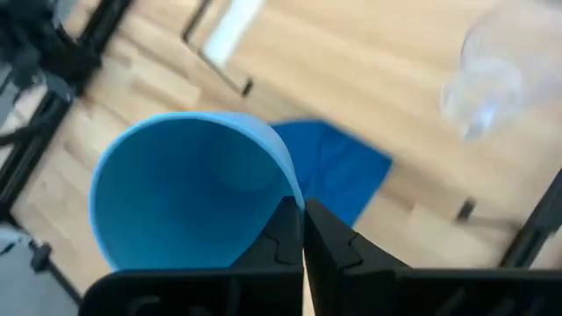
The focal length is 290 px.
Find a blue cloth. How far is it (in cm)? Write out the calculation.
Position in the image: (340, 167)
Endpoints: (276, 131), (372, 194)
Apparent span = sqrt((372 - 276)**2 + (194 - 131)**2) = 115 px
True span ~ 18.1 cm
Distance from the camera = focal length * true span / apparent span = 290 * 18.1 / 115 = 45.6 cm
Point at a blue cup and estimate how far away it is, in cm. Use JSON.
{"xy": [194, 174], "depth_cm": 16.6}
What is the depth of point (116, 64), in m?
0.641
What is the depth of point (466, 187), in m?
0.257
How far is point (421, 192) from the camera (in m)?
0.400
